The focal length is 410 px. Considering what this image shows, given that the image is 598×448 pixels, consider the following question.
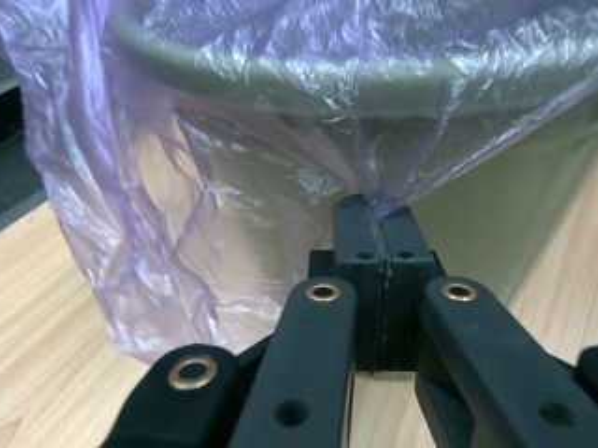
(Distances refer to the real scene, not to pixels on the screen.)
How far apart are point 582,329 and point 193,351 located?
26.3 centimetres

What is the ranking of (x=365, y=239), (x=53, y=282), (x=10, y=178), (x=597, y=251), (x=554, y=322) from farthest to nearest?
1. (x=10, y=178)
2. (x=53, y=282)
3. (x=597, y=251)
4. (x=554, y=322)
5. (x=365, y=239)

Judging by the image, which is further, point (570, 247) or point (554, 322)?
point (570, 247)

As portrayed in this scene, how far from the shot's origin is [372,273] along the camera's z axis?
3.27 inches

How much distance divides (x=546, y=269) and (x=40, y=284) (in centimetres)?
38.4

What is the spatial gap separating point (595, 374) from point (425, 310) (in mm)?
29

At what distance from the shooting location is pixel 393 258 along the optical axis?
8.2 centimetres

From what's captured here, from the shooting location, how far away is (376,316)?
0.085 meters

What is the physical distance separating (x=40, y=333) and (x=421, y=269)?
310 millimetres

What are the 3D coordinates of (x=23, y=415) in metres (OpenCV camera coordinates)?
(-0.165, 0.116, 0.259)

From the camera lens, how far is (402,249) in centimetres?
8.6

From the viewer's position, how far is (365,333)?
85mm

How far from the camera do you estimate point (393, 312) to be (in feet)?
0.276

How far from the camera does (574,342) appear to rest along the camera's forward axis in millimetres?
232

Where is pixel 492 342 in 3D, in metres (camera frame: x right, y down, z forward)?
(0.030, 0.018, 0.060)

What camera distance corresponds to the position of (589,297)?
9.88 inches

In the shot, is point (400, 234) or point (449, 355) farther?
point (400, 234)
